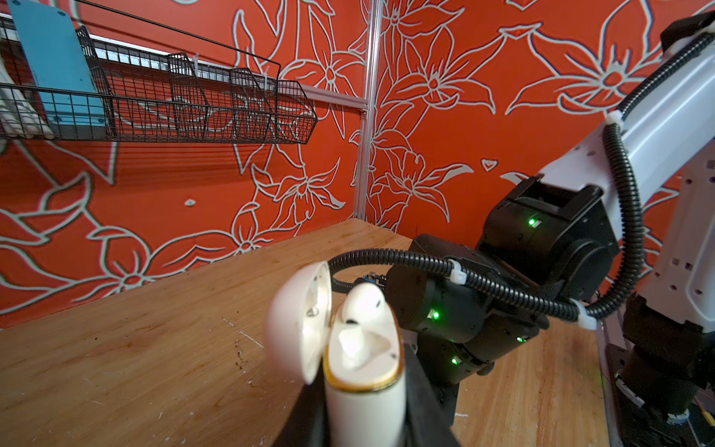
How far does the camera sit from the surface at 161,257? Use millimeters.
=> 538
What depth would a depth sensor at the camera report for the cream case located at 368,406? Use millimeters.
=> 59
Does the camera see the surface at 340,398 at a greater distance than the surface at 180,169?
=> no
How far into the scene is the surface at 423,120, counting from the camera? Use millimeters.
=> 811
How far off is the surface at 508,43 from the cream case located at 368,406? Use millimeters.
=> 821
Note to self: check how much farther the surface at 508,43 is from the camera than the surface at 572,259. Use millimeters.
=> 463
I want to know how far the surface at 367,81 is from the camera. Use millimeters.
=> 883
